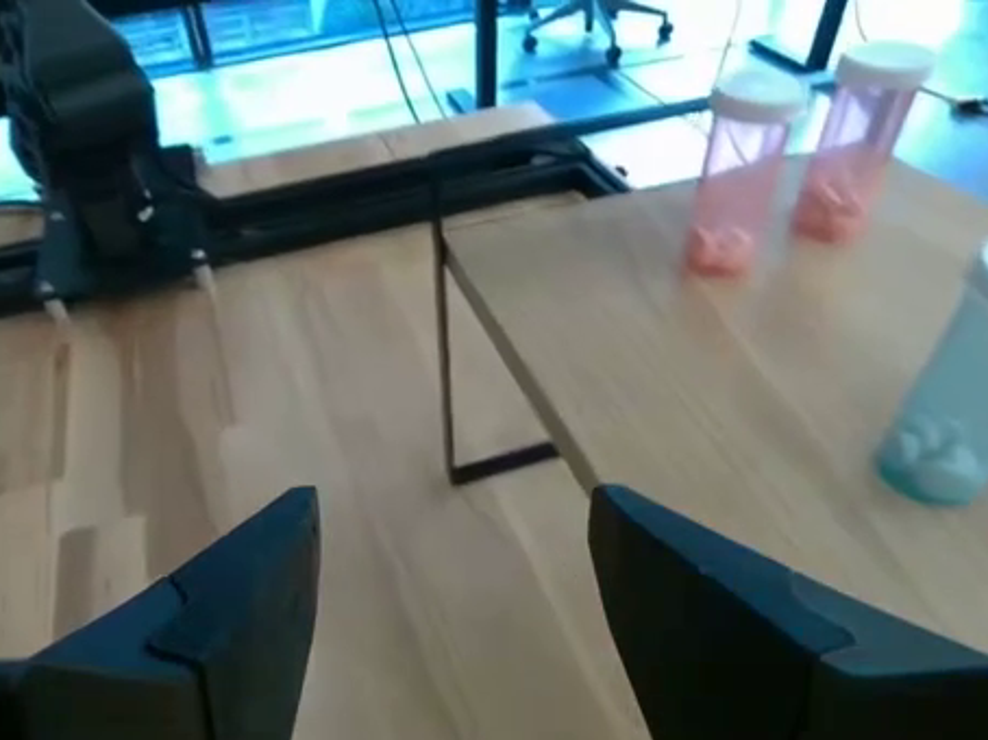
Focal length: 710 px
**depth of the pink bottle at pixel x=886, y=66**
8.4 in

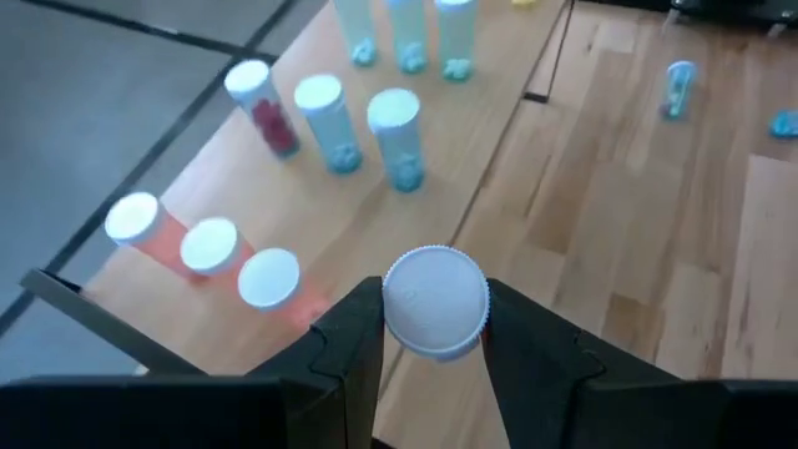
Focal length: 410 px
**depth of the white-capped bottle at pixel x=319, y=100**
8.3 in

